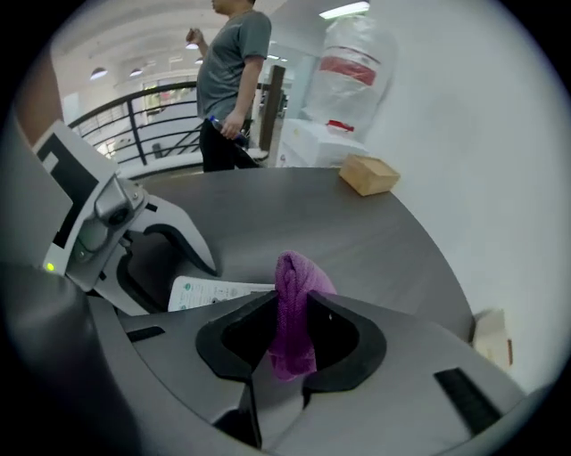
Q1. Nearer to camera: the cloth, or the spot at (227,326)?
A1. spot at (227,326)

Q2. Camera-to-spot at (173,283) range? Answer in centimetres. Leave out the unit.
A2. 13

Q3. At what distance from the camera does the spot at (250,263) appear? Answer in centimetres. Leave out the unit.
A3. 18

